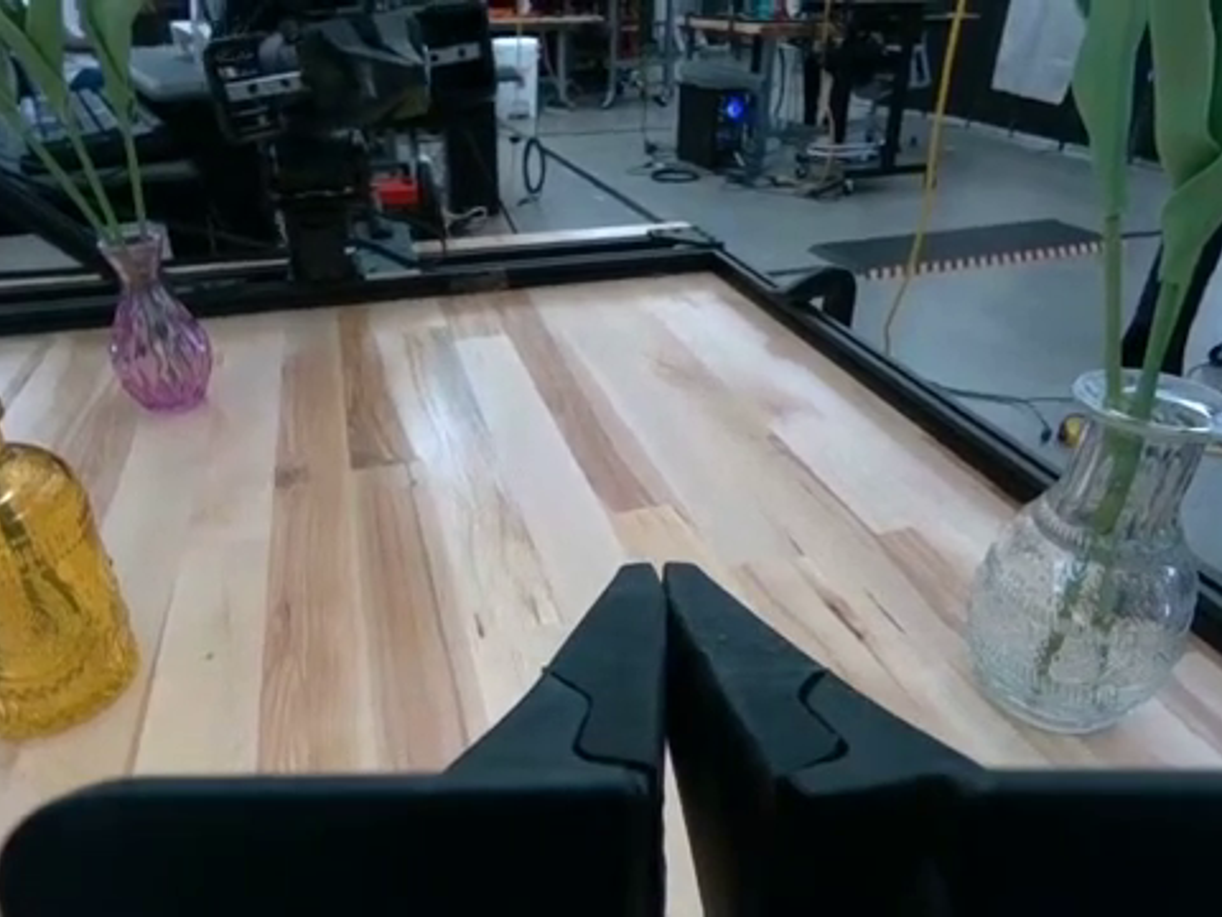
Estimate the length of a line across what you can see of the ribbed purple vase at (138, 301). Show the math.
Real span ≈ 11.4 cm
Opposite edges: (112, 240), (185, 408)
Span in pixels = sqrt((185 - 112)^2 + (408 - 240)^2) = 183 px
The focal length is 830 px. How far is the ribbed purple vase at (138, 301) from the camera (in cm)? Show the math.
Depth = focal length * real span / span in pixels = 830 * 11.4 / 183 = 51.7 cm
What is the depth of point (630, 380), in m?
0.60
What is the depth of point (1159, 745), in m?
0.32
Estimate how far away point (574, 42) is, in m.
5.73
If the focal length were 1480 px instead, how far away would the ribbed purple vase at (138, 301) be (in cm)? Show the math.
Depth = focal length * real span / span in pixels = 1480 * 11.4 / 183 = 92.2 cm
